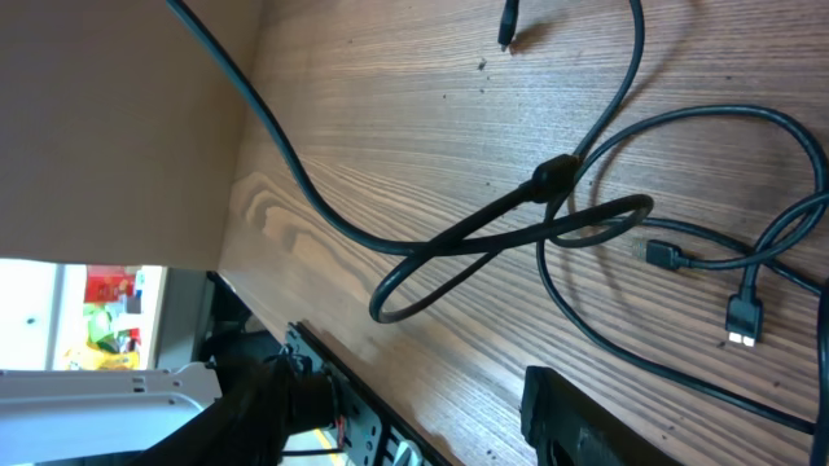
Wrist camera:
The gripper is lined up with the black plug @ (505,31) once it moves 78 mm to the right and 79 mm up.
In the pointing direction, the distance still to close between the jaws and the black plug @ (505,31) is 317 mm.
